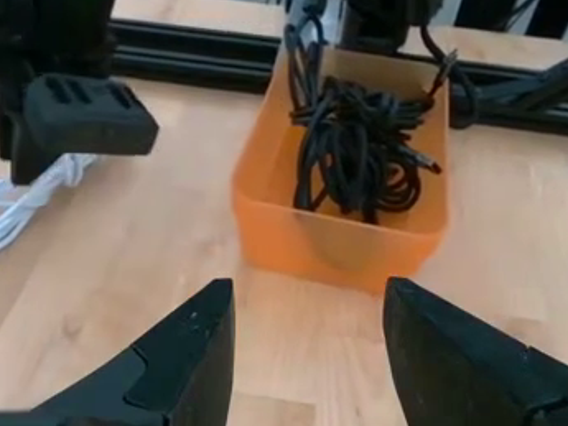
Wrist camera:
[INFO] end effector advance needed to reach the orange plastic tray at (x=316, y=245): 19.2 centimeters
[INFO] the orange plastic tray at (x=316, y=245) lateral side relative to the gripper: Right
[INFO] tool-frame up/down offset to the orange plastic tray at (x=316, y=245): Down: 6.7 centimeters
